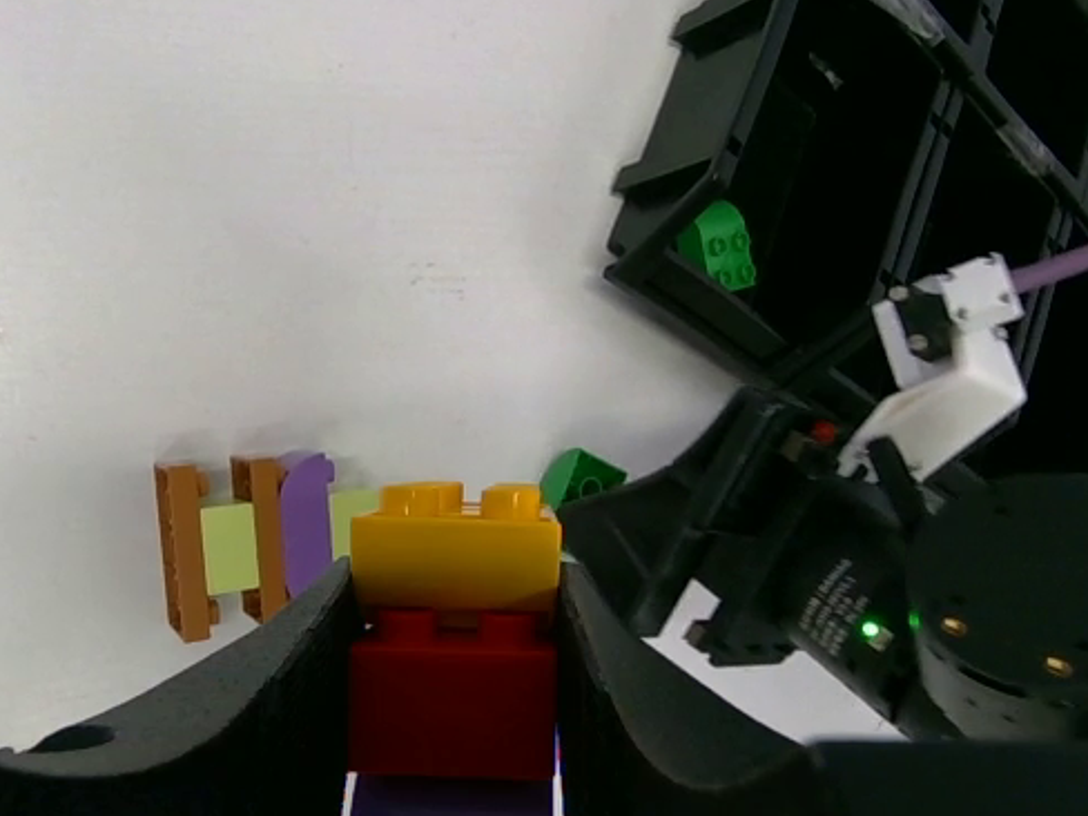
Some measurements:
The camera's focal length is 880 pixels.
Reading this image like a line of English text, which would you reach first, the green brick at pixel 230,525 or the yellow brick at pixel 429,551?
the green brick
Which edge should a side-to-side scan start from, left or right, if the yellow brick at pixel 429,551 is meant to come after the green brick at pixel 230,525?
left
With two side-by-side cameras at this spot, which would have the bigger pixel offset between views: the yellow brick at pixel 429,551 or the green brick at pixel 230,525?
the yellow brick
First claim: the yellow brick at pixel 429,551 is not nearer the camera than the green brick at pixel 230,525. Second claim: the green brick at pixel 230,525 is not nearer the camera than the yellow brick at pixel 429,551. Which is mistaken, the first claim or the second claim?
the first claim
